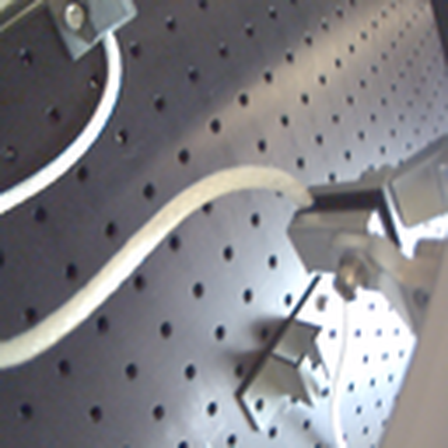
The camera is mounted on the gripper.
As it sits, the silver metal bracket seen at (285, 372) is 29 millimetres tall.
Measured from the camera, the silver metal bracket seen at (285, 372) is 222 millimetres away.
